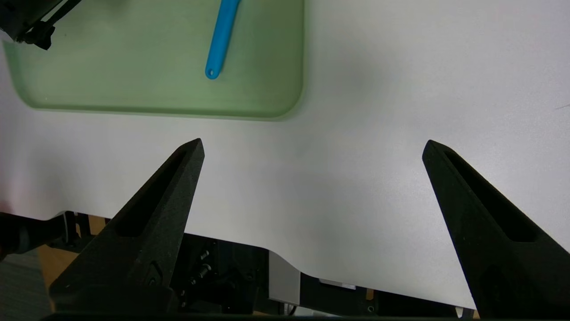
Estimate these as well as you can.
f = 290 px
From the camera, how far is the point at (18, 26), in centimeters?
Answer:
roughly 19.3 cm
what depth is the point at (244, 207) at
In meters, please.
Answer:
roughly 0.315 m
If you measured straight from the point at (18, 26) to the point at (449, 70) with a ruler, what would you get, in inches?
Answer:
roughly 12.3 in
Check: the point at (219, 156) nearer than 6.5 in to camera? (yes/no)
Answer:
no
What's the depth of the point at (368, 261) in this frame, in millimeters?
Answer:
roughly 286 mm
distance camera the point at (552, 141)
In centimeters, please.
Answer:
roughly 21.8 cm
